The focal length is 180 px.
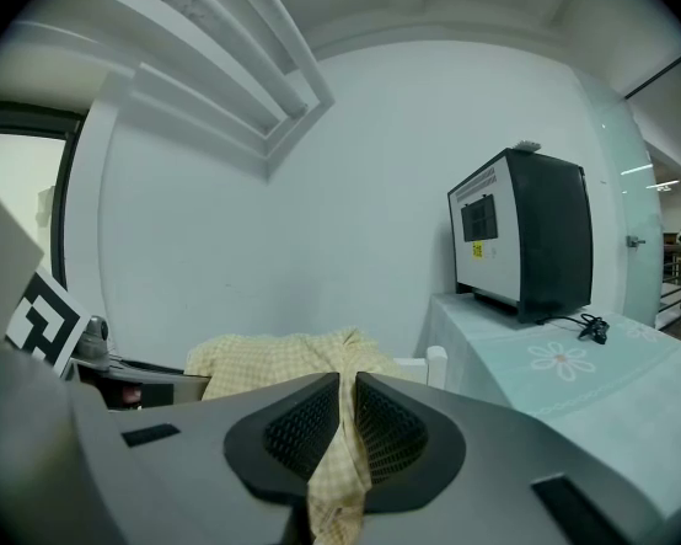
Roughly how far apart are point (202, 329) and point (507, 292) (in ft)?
3.640

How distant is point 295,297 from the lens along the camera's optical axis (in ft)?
3.822

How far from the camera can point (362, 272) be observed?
1.025m

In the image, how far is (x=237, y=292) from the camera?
88.7 cm

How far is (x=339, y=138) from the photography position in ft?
3.253

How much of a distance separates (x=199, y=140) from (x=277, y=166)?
0.529 m

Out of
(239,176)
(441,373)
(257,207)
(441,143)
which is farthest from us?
(257,207)

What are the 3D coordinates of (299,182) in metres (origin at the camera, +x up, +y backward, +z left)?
(0.561, -1.095, 0.258)

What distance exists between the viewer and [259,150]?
3.650ft

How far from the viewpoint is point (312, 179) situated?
106.6cm

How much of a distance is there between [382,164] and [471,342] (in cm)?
95.0

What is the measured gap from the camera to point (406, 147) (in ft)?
2.895

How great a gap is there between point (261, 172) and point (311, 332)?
1.114 metres

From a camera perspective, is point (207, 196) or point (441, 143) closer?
point (207, 196)

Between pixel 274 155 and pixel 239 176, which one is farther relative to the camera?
pixel 274 155

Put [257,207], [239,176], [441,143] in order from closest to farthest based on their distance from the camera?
[441,143] → [239,176] → [257,207]

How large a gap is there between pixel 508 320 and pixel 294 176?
1.290 meters

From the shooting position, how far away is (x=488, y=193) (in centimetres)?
45.3

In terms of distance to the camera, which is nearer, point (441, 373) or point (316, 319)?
point (441, 373)

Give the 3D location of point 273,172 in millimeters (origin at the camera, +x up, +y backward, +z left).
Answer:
(675, -1149, 454)

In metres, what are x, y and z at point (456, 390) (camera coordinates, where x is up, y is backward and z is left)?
(-0.347, -0.430, -0.342)

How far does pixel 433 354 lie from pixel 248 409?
0.246m

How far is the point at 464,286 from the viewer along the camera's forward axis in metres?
0.714
